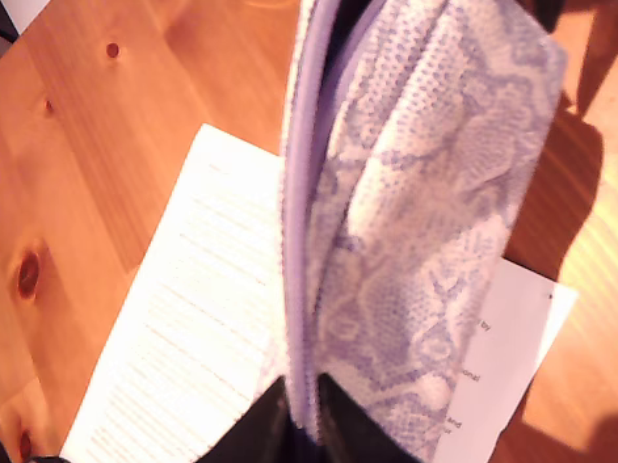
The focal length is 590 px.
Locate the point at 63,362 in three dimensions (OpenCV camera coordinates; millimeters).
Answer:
(-152, 81, 359)

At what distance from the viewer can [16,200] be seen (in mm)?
398

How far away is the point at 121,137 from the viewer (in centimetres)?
36.1

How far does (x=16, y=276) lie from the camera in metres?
0.389

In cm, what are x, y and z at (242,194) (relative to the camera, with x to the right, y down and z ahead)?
(-3.6, -2.0, 31.6)

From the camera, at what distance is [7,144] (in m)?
0.410

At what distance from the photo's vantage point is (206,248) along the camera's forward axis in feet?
1.055

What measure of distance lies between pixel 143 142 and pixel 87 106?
56 mm

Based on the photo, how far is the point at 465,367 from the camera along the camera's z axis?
25.1cm

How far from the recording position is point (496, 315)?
0.249 m

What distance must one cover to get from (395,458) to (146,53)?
324 millimetres

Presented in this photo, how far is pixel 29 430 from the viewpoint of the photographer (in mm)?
365

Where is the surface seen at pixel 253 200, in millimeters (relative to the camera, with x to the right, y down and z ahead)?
(-29, -17, 312)

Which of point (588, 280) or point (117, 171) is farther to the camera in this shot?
point (117, 171)

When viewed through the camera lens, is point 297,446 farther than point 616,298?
No

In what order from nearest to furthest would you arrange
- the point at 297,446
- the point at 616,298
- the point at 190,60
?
the point at 297,446 < the point at 616,298 < the point at 190,60

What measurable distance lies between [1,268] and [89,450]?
0.143 meters

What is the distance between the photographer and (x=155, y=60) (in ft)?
1.167

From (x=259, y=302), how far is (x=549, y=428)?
0.143m

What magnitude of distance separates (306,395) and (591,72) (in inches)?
7.91

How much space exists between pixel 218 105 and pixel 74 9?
0.472 ft

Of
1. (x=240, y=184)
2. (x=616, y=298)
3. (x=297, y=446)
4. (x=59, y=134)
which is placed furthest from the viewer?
(x=59, y=134)

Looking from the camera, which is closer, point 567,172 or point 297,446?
point 297,446
